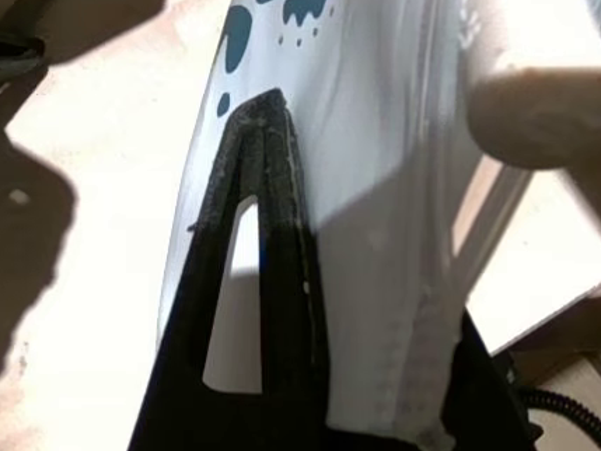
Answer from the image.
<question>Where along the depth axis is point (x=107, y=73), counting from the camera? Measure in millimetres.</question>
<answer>278 millimetres.</answer>
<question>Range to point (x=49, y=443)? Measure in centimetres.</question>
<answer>25.8 centimetres.</answer>
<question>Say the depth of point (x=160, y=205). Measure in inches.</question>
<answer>10.7 inches.</answer>
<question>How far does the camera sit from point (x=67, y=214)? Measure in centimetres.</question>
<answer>27.0 centimetres.</answer>
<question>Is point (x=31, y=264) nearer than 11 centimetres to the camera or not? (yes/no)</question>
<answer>No.</answer>
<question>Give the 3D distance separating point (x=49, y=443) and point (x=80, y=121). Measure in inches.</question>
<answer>3.8 inches.</answer>
